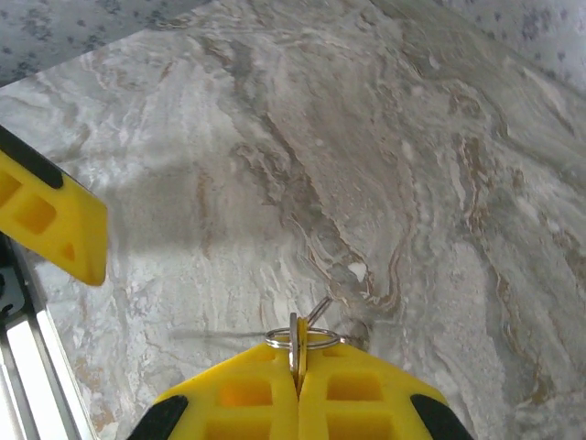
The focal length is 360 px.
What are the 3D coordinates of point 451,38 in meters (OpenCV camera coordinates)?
(0.250, -0.288, 0.563)

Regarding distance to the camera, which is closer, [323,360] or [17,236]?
[323,360]

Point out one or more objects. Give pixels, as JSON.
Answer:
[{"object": "thin silvery keyring", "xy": [302, 340]}]

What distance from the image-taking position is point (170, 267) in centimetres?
39.0

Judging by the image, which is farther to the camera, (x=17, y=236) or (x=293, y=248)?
(x=293, y=248)

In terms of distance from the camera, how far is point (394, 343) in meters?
0.350

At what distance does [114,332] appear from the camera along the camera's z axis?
358 mm

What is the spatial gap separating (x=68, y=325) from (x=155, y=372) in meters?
0.107

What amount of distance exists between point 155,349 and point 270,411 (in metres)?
0.332

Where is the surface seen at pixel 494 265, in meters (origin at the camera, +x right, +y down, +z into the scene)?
(0.218, 0.049, 0.386)

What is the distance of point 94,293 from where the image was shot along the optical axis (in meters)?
0.377

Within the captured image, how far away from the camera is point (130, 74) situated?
20.95 inches

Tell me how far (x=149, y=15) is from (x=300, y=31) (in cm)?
27.7

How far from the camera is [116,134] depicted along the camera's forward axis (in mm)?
478

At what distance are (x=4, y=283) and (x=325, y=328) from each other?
34.4cm

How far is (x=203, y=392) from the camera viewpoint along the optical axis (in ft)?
0.214

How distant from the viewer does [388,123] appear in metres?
0.481

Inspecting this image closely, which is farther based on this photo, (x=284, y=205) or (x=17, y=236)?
(x=284, y=205)
